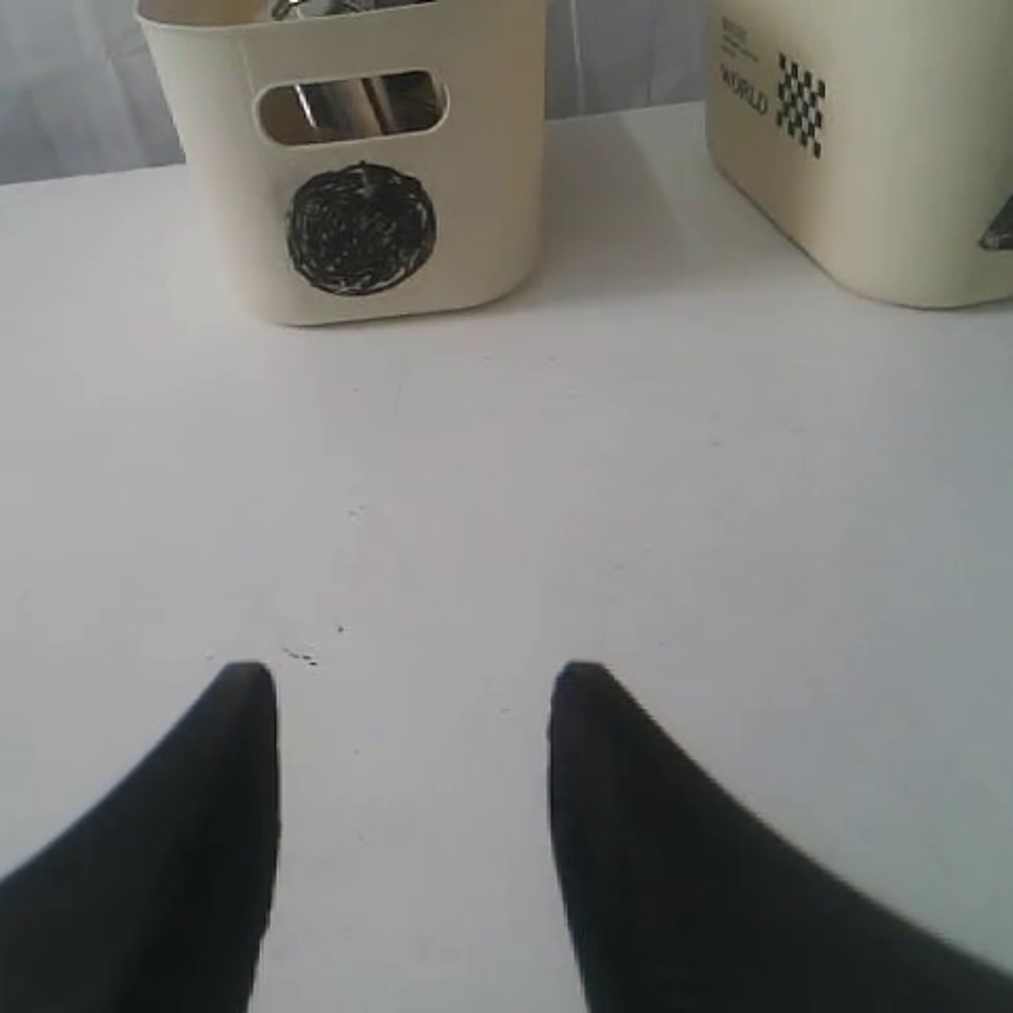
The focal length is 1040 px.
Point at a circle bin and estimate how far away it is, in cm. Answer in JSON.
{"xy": [368, 220], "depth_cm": 45.7}
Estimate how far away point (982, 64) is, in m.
0.375
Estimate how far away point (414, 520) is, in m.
0.381
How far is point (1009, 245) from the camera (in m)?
0.425
